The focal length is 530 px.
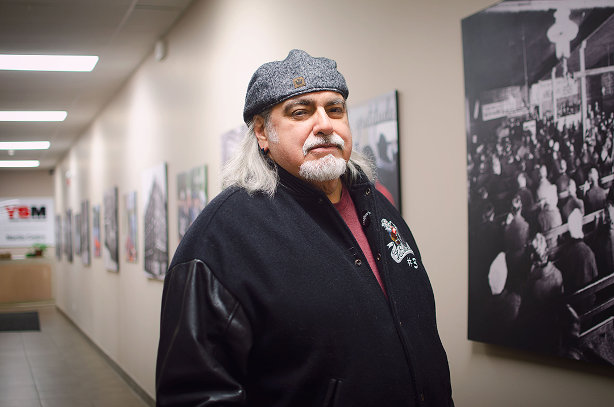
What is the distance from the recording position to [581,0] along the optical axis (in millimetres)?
1457

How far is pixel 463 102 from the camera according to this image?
74.4 inches

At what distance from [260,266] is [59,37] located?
4.45m

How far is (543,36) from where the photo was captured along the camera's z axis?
5.11 feet

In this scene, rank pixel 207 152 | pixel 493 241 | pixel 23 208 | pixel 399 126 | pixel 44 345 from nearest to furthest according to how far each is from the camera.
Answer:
pixel 493 241 → pixel 399 126 → pixel 207 152 → pixel 44 345 → pixel 23 208

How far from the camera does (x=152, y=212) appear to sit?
205 inches

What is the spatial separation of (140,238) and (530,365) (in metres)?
4.70

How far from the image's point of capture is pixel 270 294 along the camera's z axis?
1170mm

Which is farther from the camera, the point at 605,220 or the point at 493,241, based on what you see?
the point at 493,241

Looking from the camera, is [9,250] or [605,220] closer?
[605,220]

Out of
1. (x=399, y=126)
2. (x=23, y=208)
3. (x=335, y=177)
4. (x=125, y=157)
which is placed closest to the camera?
(x=335, y=177)

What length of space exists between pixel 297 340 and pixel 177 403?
286 millimetres

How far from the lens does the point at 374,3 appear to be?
2.28 metres

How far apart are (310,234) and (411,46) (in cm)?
116

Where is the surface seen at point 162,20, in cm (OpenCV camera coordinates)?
(-125, -158, 455)

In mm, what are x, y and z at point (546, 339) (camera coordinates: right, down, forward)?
(712, 404, 1567)

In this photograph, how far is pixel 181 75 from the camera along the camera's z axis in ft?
14.9

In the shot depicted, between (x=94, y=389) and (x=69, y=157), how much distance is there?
6.72 metres

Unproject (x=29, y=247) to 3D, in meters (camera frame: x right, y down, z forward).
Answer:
(-8.12, 1.30, 15.45)

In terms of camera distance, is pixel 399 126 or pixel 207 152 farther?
pixel 207 152

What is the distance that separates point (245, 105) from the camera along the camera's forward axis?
141 centimetres

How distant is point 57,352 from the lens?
788cm

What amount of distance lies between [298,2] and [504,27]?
58.9 inches
